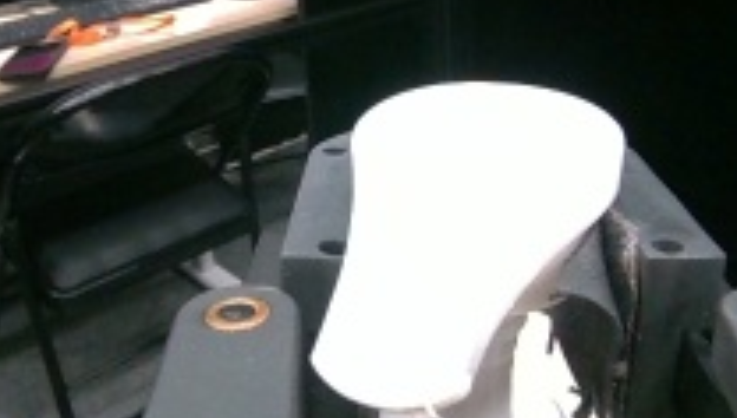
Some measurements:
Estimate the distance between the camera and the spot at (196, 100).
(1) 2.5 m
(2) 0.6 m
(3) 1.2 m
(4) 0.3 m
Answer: 3
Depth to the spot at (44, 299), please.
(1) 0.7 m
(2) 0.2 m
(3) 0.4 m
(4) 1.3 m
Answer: 4
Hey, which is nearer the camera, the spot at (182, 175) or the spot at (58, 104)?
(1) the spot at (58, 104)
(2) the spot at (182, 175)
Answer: 1
